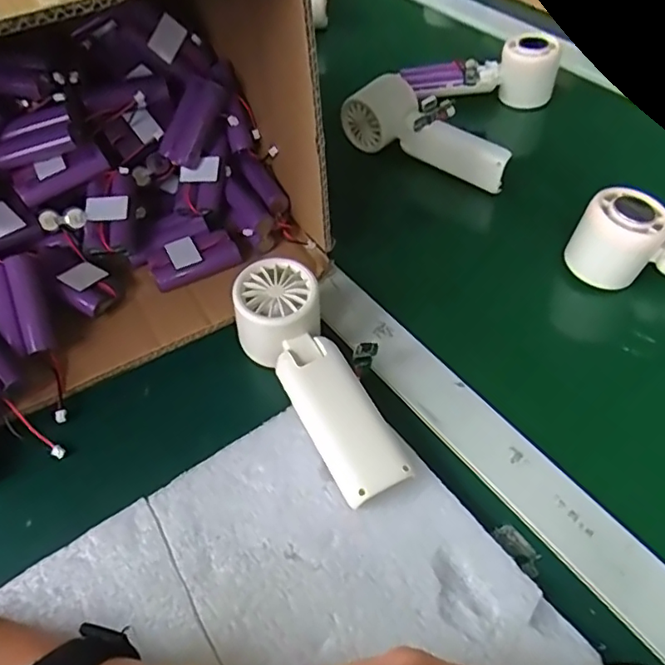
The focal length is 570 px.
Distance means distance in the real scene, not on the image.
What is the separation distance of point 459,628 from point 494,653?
1.9cm

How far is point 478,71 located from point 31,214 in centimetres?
44.8

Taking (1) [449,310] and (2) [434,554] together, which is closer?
(2) [434,554]

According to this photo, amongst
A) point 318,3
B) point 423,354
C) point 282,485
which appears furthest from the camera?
point 318,3

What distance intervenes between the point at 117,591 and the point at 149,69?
0.39 m

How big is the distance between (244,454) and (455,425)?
134 millimetres

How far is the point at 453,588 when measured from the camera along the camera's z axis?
0.954ft

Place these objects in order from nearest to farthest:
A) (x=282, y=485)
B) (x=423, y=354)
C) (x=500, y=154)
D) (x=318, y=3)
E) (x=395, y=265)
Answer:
(x=282, y=485) → (x=423, y=354) → (x=500, y=154) → (x=395, y=265) → (x=318, y=3)

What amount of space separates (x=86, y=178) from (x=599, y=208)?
37.6cm

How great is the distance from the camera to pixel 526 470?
33.8 cm

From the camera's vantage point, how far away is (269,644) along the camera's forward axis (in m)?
0.28

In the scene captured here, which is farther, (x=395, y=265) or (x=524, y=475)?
(x=395, y=265)

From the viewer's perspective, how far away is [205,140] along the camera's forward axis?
43.6cm

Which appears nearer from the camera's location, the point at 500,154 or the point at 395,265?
the point at 500,154

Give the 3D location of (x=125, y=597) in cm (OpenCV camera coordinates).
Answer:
(-10.6, 13.5, 29.0)

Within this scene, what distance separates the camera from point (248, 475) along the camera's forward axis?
0.33m

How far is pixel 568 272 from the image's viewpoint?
445 millimetres

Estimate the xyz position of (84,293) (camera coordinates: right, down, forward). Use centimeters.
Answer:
(-17.3, -2.7, 39.5)

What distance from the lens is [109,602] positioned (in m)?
0.29

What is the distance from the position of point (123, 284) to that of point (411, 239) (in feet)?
0.91

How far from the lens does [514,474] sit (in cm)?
33.8

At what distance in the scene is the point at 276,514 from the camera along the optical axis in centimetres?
31.5

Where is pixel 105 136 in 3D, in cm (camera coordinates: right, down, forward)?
(-17.5, -15.1, 43.9)
